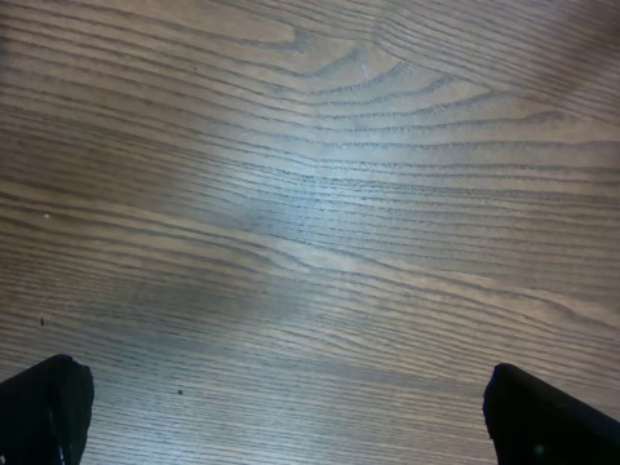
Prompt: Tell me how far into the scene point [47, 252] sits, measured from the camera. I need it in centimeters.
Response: ~22.8 centimeters

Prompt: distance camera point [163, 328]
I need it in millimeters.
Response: ~247 millimeters

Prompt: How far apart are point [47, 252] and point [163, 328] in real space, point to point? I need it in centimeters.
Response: ~7.9 centimeters

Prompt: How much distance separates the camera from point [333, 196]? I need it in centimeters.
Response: ~26.2 centimeters

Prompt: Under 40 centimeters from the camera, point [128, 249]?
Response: yes

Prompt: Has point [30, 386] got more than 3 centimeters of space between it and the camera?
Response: yes

